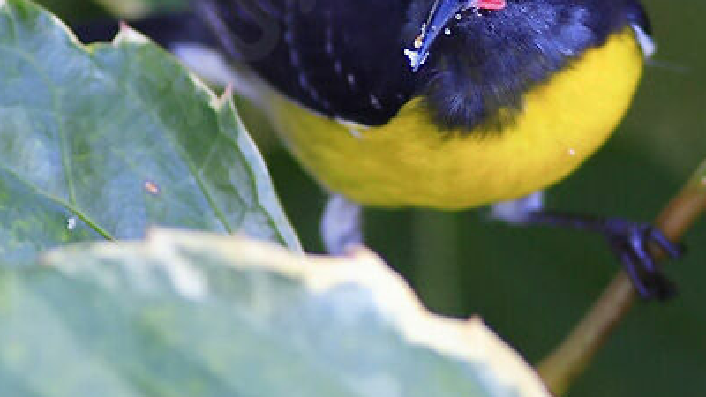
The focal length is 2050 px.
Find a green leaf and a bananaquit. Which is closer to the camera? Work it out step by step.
Green leaf: at (83, 373), depth ≈ 21.2 cm
Bananaquit: at (435, 66), depth ≈ 28.7 cm
Depths: 21.2 < 28.7
Closer to the camera: green leaf
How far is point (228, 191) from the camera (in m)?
0.258
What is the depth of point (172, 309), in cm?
21.8
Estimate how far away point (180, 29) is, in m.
0.358
